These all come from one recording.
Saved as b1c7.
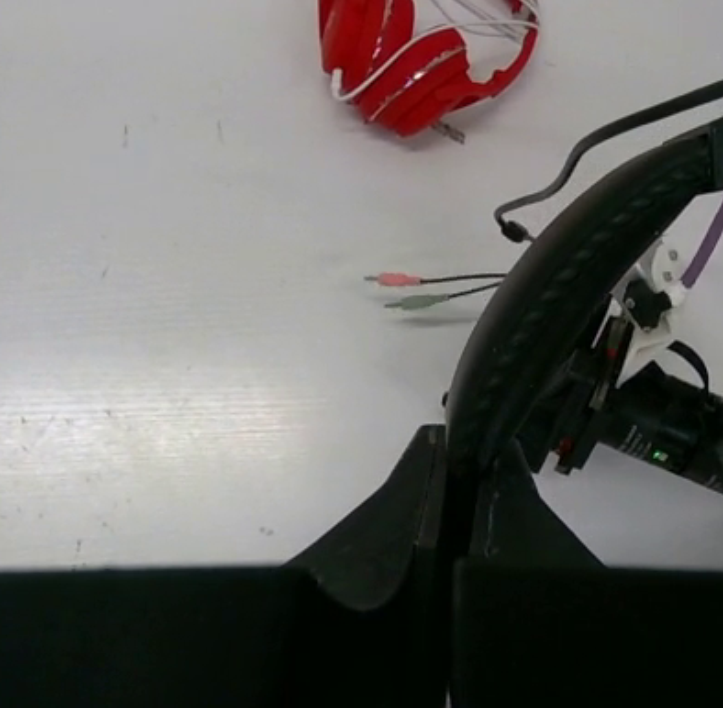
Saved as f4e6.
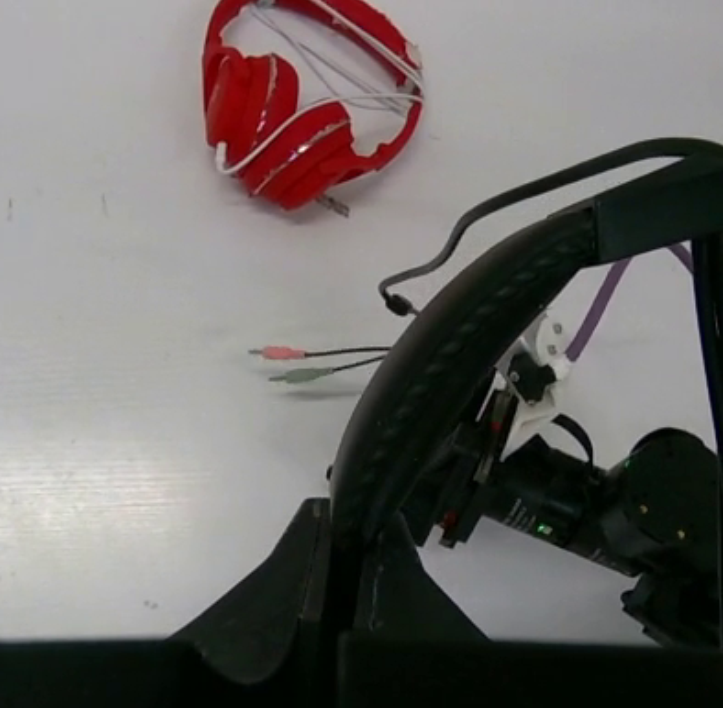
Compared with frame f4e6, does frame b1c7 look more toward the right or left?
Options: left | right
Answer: left
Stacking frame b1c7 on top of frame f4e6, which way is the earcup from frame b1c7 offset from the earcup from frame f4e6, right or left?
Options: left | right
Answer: right
